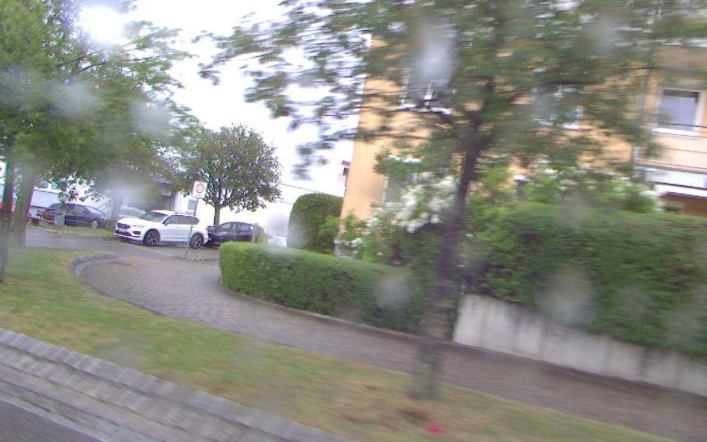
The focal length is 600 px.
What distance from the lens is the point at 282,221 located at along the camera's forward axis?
5941 cm

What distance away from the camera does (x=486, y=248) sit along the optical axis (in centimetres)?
956

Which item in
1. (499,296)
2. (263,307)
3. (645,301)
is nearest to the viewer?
(645,301)

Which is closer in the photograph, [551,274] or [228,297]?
[551,274]

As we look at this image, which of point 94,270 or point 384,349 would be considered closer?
point 384,349

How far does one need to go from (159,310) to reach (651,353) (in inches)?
306

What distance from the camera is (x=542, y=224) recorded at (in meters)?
8.80

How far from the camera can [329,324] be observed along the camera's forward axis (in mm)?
10650

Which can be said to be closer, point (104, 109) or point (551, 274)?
point (104, 109)

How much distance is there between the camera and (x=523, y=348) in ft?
30.1

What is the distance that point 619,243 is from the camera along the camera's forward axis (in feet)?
26.1

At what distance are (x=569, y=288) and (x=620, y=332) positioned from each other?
917 millimetres

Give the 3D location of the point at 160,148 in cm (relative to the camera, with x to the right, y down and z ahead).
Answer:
(-276, -100, 904)

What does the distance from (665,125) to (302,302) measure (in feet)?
27.6

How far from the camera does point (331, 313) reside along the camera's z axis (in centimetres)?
1125

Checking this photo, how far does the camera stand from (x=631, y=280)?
7795 millimetres

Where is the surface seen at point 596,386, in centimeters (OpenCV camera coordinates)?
(332, 217, 771)

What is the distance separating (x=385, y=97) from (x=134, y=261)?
17431mm

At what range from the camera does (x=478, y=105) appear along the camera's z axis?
4336mm

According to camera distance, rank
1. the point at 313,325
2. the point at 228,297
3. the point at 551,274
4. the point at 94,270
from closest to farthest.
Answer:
the point at 551,274, the point at 313,325, the point at 228,297, the point at 94,270

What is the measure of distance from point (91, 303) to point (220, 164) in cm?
2761

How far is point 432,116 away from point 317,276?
6987 millimetres

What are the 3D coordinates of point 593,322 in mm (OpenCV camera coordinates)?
(3458, 1399, 8206)
